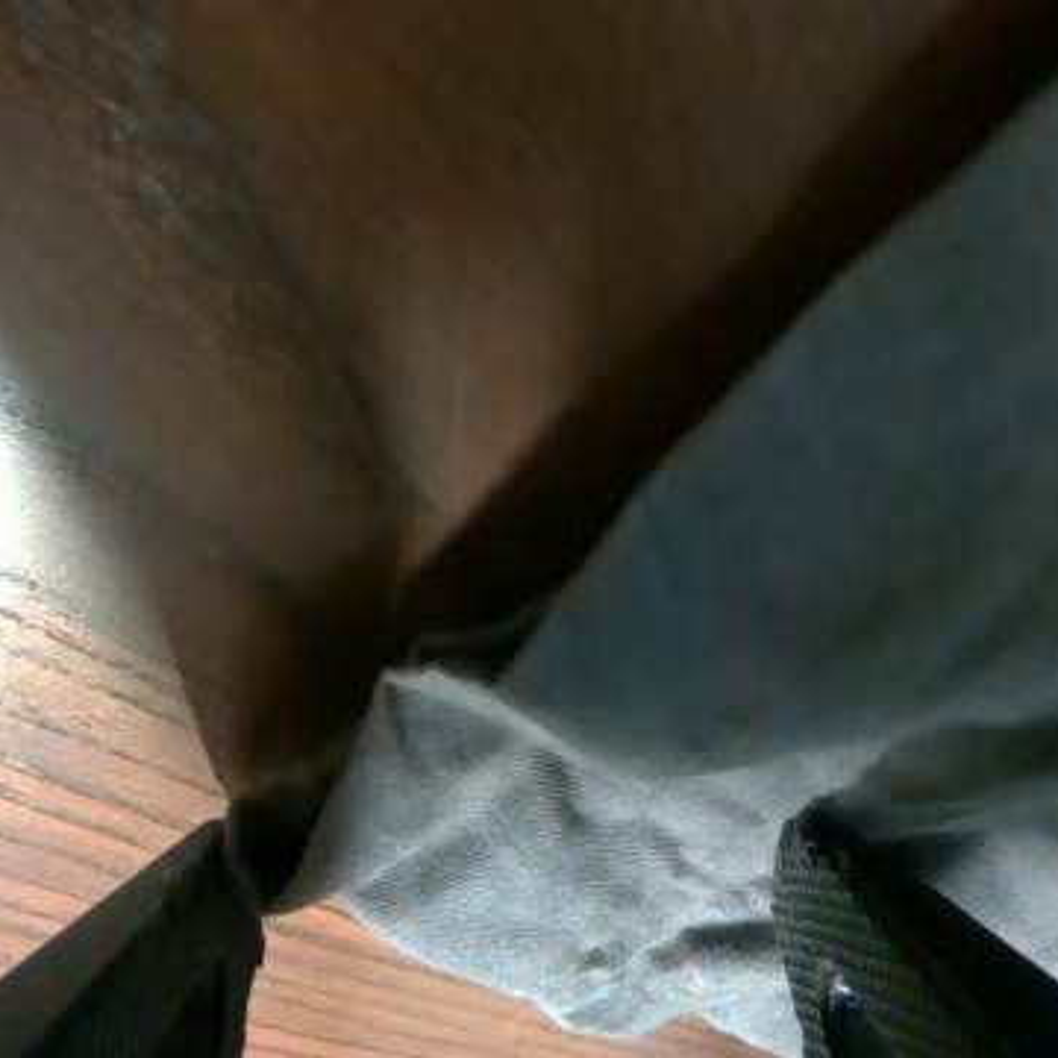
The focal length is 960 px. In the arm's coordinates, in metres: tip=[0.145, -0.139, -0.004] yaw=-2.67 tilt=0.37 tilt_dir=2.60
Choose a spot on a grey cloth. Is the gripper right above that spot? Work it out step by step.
Grey cloth: at (1021, 586)
Going straight down, the gripper lands at: (507, 846)
Gap right in the picture ~ 0.043 m
Gap up in the picture ~ 0.032 m
Picture right, in the arm's axes = (cos(yaw), sin(yaw)) = (cos(-2.67), sin(-2.67)) = (-0.891, -0.454)
Picture up, in the arm's axes = (-sin(yaw), cos(yaw)) = (0.454, -0.891)
Move = gap right * picture right + gap up * picture up = 0.043 * (-0.891, -0.454) + 0.032 * (0.454, -0.891) = (-0.024, -0.048) m
Target = tip + move = (0.145, -0.139) + (-0.024, -0.048) = (0.121, -0.187) m
Distance to move = sqrt((-0.024)**2 + (-0.048)**2) = 0.054 m
Lined up (within 0.02 m)? 0.054 >= 0.02, so no
